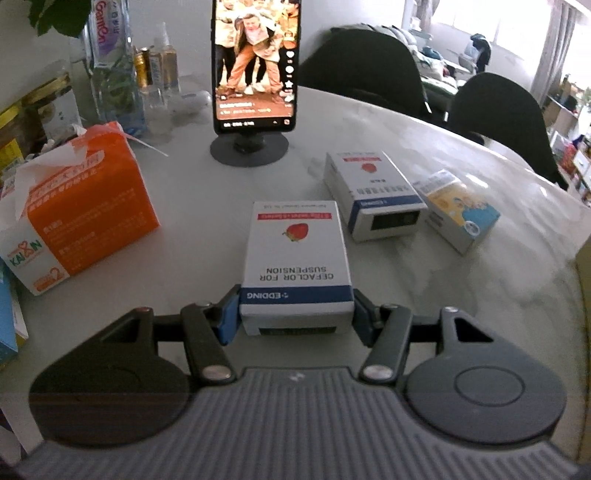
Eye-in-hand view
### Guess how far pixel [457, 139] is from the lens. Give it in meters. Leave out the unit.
0.347

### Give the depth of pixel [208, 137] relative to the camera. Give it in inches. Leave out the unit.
11.4

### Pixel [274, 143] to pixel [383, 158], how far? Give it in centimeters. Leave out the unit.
11.7

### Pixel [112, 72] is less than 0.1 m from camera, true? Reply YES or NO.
NO

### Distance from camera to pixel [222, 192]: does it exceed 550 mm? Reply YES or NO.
NO

